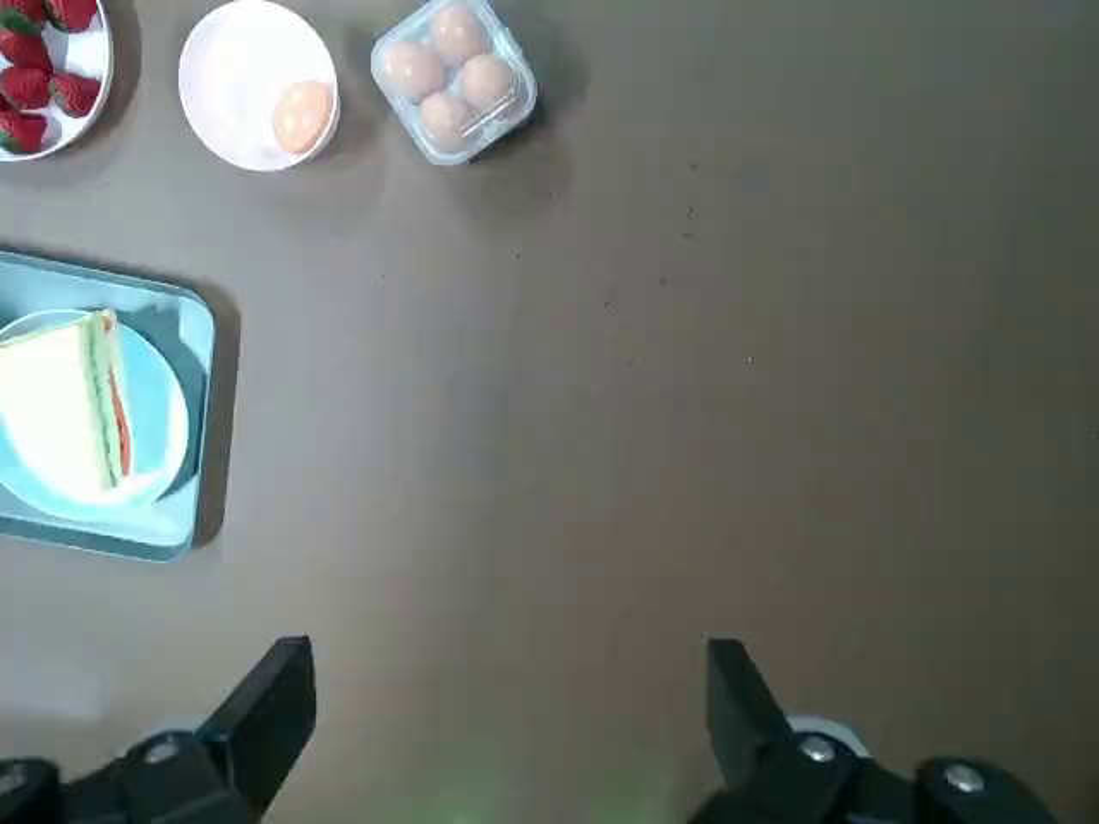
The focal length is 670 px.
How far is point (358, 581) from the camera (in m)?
0.62
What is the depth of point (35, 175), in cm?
54.7
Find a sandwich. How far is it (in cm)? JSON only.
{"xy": [62, 393], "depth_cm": 53.3}
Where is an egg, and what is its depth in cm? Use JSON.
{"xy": [414, 69], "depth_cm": 48.0}
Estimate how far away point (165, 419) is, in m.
0.58
